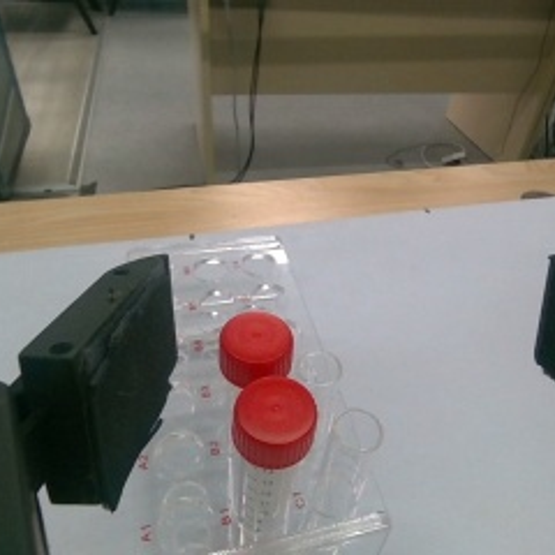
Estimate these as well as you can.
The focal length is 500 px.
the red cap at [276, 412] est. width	0.8 in.
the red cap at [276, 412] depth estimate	4.8 in.
